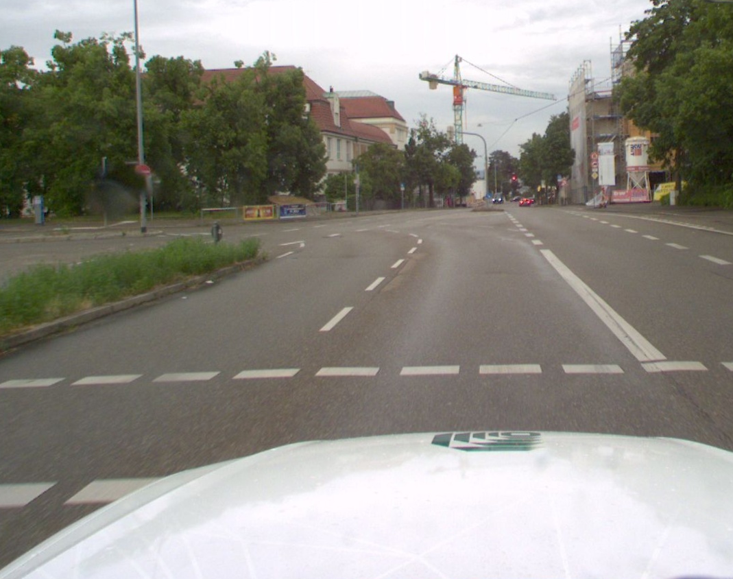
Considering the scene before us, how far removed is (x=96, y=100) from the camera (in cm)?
4862

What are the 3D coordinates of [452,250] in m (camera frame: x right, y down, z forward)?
(2.24, -0.97, 16.67)

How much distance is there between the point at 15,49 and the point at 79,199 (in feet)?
40.0

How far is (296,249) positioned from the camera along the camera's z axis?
1908cm

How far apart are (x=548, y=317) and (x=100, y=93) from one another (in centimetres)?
4780

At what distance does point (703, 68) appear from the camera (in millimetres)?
29333

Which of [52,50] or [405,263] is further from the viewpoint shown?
[52,50]

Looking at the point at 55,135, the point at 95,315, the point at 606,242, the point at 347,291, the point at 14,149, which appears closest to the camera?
the point at 95,315

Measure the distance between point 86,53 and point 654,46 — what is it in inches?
1796

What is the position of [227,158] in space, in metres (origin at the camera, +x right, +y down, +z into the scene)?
(-9.18, -9.01, 47.15)

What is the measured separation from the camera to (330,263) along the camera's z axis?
15.1 meters

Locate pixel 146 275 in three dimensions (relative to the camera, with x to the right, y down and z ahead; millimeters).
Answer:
(-3388, -290, 11468)

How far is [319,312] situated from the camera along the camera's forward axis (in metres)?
8.94

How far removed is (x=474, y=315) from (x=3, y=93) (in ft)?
167

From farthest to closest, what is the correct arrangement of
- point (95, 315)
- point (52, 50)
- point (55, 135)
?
point (52, 50), point (55, 135), point (95, 315)

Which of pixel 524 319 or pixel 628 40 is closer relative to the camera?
pixel 524 319

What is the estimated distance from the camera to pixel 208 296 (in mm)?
11337

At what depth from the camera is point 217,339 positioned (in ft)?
25.6

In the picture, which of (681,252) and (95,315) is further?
(681,252)

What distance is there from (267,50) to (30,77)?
19.5 meters

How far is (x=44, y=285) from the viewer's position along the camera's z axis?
9.19 meters

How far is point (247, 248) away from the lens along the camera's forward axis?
52.2 ft

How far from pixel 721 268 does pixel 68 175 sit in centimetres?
4742
